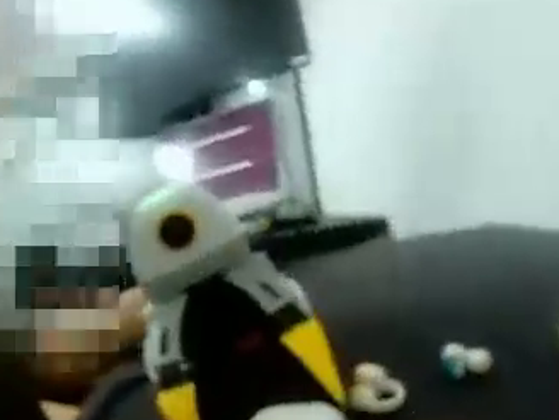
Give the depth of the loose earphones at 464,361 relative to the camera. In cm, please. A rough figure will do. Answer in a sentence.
Looking through the camera, the loose earphones at 464,361 is about 16 centimetres away.
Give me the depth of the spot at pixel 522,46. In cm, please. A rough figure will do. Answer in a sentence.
From the viewpoint of this photo, the spot at pixel 522,46 is 53 centimetres away.
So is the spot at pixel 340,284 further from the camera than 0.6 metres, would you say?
no
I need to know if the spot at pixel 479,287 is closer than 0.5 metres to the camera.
yes
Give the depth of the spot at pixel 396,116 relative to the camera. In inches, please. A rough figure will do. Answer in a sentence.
Along the camera's viewing axis, the spot at pixel 396,116 is 43 inches out.
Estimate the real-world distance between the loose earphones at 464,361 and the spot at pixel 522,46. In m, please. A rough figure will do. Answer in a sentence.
As the crow flies, the loose earphones at 464,361 to the spot at pixel 522,46 is 0.66 metres.
